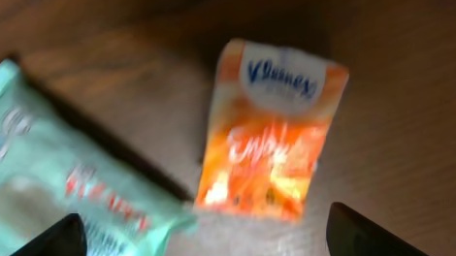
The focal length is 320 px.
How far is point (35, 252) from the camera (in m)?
0.071
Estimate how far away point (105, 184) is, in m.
0.147
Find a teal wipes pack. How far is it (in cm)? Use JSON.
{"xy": [11, 172], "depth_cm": 13.9}
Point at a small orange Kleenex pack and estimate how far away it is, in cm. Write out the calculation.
Position in the image: (280, 84)
Opposite edges: (259, 215), (287, 47)
Size in the image = sqrt((287 - 259)^2 + (215 - 47)^2) = 170 px
Real size ≈ 7.3 cm
Distance = focal length * real size / size in the image = 320 * 7.3 / 170 = 13.7 cm
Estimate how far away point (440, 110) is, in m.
0.152
